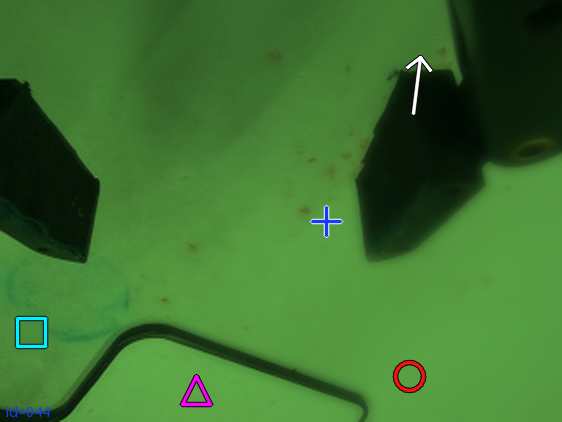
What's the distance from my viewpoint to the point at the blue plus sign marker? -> 0.157 metres
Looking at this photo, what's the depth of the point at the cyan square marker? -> 0.149 metres
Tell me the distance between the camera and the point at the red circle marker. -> 0.230 metres
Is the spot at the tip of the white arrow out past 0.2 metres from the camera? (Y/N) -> N
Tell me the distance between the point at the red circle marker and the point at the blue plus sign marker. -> 0.130 metres
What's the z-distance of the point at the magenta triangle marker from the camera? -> 0.186 metres
